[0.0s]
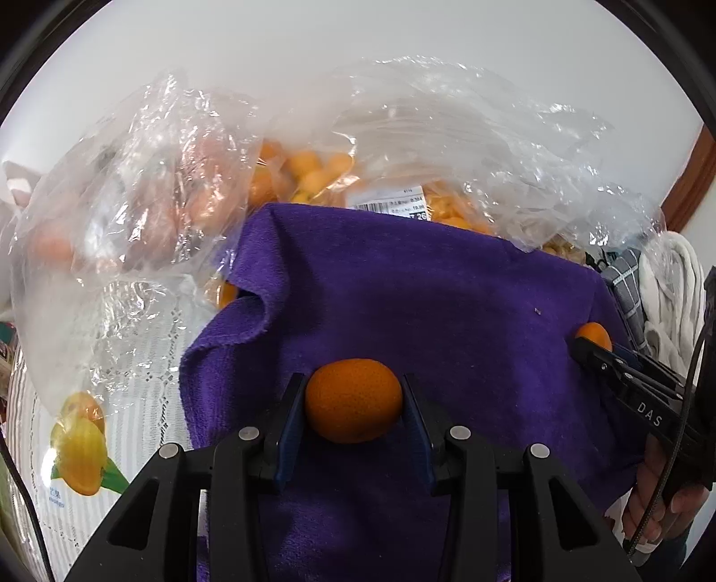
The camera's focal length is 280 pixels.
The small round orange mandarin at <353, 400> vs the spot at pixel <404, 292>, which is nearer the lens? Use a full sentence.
The small round orange mandarin at <353, 400> is nearer the lens.
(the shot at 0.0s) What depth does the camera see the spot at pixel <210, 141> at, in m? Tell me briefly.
That's 0.128 m.
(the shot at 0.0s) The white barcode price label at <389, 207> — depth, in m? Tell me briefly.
0.175 m or so.
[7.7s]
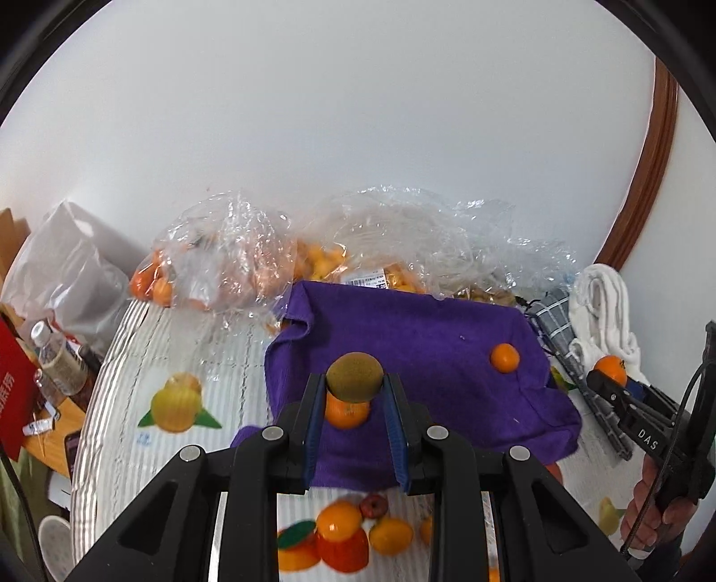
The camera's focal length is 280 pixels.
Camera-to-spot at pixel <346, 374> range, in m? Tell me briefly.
Estimated at 0.118 m.
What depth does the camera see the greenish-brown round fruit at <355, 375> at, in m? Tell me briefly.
It's about 0.118 m away.
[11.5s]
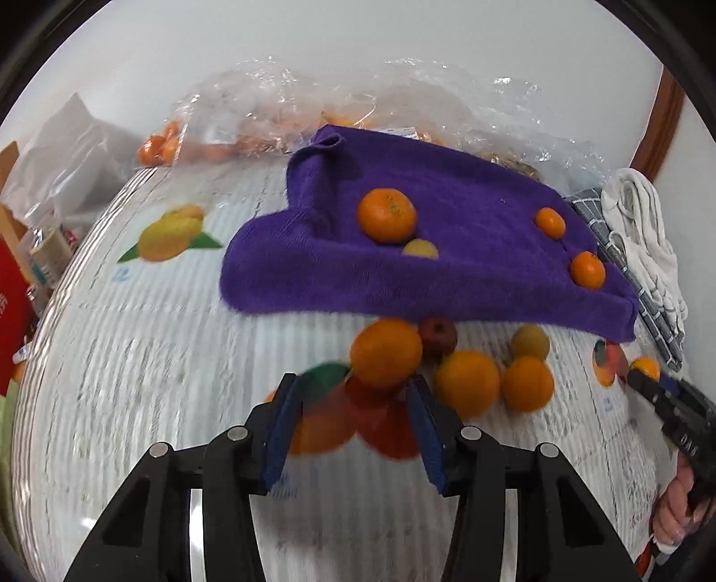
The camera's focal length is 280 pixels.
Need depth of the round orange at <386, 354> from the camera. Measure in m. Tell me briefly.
0.116 m or so.
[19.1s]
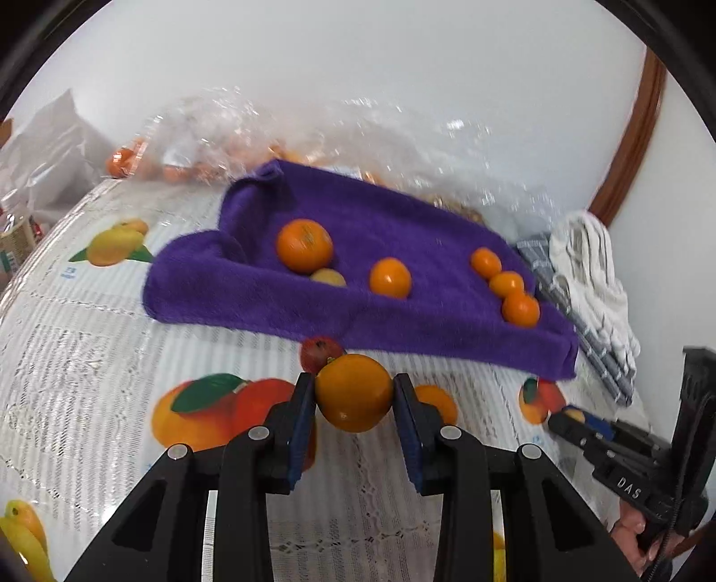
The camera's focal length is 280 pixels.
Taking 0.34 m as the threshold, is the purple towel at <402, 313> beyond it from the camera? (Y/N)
N
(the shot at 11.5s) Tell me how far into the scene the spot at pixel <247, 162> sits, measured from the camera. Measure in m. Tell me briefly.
The depth is 0.237 m.
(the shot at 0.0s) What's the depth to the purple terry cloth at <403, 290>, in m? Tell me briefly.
0.173 m from the camera.
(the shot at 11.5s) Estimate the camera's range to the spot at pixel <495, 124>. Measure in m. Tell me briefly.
That's 0.278 m.
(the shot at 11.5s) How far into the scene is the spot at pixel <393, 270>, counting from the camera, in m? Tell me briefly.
0.136 m from the camera.
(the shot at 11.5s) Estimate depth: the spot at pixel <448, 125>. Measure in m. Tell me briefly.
The depth is 0.277 m.
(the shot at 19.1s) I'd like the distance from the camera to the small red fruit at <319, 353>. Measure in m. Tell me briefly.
0.139 m or so.
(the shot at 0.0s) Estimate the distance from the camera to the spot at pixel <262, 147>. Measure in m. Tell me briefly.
It's about 0.169 m away.
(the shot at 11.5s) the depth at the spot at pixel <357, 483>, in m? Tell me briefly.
It's 0.103 m away.
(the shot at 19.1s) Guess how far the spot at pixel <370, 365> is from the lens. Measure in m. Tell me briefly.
The spot at pixel <370, 365> sits about 0.111 m away.
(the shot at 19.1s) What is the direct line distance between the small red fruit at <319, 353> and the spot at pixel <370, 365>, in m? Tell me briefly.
Around 0.037 m.
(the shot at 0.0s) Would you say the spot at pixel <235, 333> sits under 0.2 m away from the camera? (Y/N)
Y
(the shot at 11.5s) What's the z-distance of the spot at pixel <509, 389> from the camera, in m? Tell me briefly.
Maybe 0.124 m.
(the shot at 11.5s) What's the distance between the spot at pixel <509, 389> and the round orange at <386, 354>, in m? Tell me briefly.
My estimate is 0.072 m.
